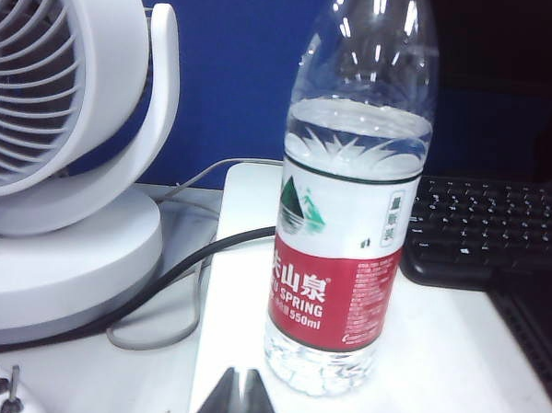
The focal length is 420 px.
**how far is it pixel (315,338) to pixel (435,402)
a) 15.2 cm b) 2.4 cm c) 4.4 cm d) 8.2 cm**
d

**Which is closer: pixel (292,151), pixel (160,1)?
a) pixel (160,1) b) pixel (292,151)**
b

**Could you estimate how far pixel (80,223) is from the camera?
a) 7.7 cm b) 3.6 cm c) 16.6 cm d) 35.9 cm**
d

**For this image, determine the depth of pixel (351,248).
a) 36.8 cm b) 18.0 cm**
b

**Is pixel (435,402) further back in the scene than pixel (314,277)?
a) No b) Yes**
b

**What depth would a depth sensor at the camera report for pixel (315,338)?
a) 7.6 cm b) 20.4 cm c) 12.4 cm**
b

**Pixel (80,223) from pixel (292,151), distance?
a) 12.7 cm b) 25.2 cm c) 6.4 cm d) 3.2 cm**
b

